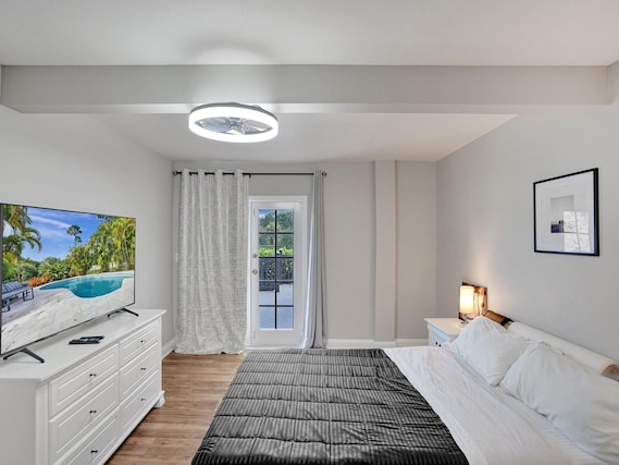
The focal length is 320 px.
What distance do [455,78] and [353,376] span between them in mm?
2019

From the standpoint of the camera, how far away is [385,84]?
1.93 m

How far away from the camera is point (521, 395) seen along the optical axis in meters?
1.82

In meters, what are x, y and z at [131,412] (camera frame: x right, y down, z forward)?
(-1.37, 1.37, 2.42)

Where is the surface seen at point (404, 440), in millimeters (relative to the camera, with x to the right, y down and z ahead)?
(445, 980, 1498)

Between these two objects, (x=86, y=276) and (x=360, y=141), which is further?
(x=360, y=141)

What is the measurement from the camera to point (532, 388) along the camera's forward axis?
176 cm

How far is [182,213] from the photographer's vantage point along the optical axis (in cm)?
415

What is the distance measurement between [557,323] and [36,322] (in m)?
3.33

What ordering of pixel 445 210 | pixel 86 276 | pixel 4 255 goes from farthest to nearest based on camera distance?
pixel 445 210, pixel 86 276, pixel 4 255

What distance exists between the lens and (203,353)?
13.4 feet

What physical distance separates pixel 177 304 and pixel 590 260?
13.8ft

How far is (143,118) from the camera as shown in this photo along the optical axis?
106 inches

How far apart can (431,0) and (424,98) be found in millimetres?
614

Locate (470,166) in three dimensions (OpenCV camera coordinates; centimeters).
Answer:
(171, -70, 338)

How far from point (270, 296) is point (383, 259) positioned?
1.60 meters

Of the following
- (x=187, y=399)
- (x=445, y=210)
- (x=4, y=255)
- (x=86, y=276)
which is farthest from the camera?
(x=445, y=210)

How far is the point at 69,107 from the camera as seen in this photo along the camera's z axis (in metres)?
1.93

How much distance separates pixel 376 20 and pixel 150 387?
10.2 feet

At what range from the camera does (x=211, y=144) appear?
3441 mm

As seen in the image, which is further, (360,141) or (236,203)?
(236,203)

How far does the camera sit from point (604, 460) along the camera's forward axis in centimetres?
138
